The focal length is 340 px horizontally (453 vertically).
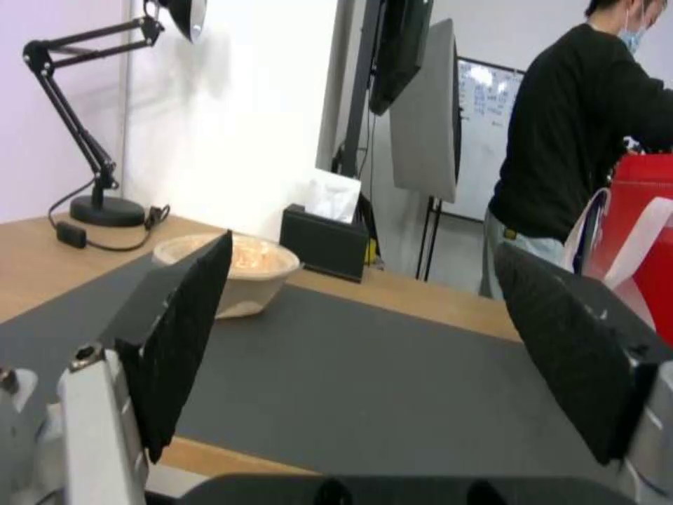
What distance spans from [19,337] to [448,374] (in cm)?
51.5

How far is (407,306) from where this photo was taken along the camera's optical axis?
70.7 centimetres

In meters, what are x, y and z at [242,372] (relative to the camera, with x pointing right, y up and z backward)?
(-0.109, -0.100, -0.393)

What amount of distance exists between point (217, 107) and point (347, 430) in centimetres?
75.7

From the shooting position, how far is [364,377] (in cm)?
43.9

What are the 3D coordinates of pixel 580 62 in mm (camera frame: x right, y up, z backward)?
(850, 510, -1174)

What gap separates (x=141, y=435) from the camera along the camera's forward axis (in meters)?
0.079

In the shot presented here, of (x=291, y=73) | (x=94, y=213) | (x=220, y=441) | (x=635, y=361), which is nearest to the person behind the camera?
(x=635, y=361)

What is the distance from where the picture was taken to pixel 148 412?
0.079 metres

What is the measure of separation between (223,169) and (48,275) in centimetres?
48.3

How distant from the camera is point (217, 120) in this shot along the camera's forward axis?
891 millimetres

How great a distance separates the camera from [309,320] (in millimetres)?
546

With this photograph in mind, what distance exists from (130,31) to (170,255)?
0.663 meters

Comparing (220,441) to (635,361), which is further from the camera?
(220,441)

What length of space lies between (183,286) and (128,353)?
0.070ft

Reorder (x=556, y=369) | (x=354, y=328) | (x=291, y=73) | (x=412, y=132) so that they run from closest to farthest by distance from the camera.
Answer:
1. (x=556, y=369)
2. (x=354, y=328)
3. (x=291, y=73)
4. (x=412, y=132)

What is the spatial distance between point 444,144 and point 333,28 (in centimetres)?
114.6

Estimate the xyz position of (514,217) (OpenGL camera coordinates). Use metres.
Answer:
(0.693, 0.117, -1.324)

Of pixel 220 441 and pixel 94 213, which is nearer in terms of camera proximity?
pixel 220 441

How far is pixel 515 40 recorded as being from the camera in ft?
9.177

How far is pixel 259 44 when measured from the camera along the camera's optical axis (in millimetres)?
855

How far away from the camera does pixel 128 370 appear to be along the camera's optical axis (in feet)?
0.246
